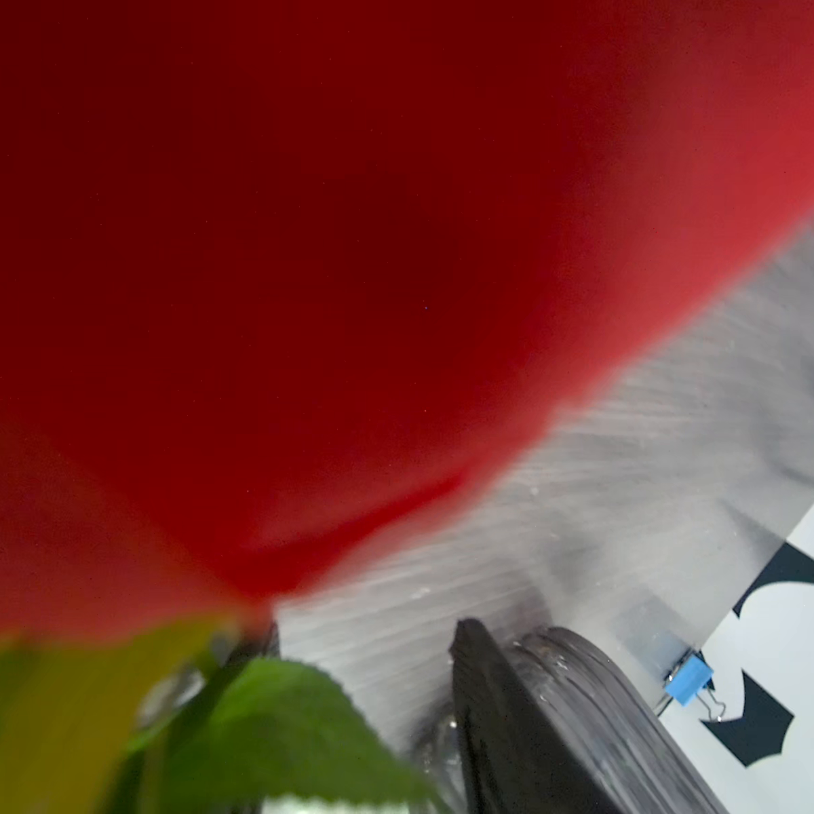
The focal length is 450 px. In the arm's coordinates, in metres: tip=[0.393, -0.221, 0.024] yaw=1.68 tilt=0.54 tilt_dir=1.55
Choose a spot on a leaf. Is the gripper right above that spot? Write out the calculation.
Leaf: pixel (279, 726)
Going straight down, the gripper lands at: (328, 601)
Gap right in the image ≈ -0.020 m
Gap up in the image ≈ 0.010 m (measured parallel to the ground, though from here the point appears below the landing spot)
Image right, in the arm's axes = (cos(yaw), sin(yaw)) = (cos(1.68), sin(1.68)) = (-0.109, 0.994)
Image up, in the arm's axes = (-sin(yaw), cos(yaw)) = (-0.994, -0.109)
Move = gap right · image right + gap up · image up = -0.020 · (-0.109, 0.994) + 0.010 · (-0.994, -0.109) = (-0.008, -0.021) m
Target = tip + move = (0.393, -0.221) + (-0.008, -0.021) = (0.385, -0.242) m
Distance to move = √((-0.008)² + (-0.021)²) = 0.022 m
Lined up (within 0.02 m)? 0.022 ≥ 0.02, so no
